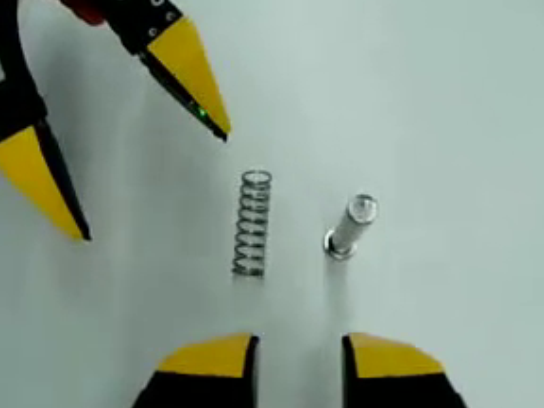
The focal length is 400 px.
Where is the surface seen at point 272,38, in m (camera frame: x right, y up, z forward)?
(0.000, 0.107, 0.244)

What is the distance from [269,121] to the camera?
22.3 cm

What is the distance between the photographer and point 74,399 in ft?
0.561

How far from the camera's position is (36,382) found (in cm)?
17.3

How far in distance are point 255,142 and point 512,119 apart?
0.170m

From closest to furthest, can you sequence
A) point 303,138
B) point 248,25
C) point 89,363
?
point 89,363
point 303,138
point 248,25

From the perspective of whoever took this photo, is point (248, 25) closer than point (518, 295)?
No

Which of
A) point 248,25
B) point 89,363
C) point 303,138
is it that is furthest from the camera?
point 248,25

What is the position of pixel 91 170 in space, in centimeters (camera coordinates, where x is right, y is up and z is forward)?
(-10.4, 1.6, 21.3)

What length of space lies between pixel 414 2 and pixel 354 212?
0.206m

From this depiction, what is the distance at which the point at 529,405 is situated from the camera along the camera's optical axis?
0.167 m

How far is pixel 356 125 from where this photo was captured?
0.223 meters

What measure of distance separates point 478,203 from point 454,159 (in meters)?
0.030

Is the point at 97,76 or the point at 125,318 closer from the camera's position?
the point at 125,318

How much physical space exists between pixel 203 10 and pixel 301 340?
222 mm

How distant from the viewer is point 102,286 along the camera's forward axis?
0.192m

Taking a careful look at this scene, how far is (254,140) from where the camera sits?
8.64 inches

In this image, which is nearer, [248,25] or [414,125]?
[414,125]

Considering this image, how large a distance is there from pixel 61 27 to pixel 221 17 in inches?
5.01

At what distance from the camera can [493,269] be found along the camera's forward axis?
0.636 feet

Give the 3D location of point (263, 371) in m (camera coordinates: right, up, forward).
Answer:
(-0.005, -0.080, 0.180)

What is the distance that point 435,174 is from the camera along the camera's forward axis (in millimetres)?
213

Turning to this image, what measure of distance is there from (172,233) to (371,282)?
103mm
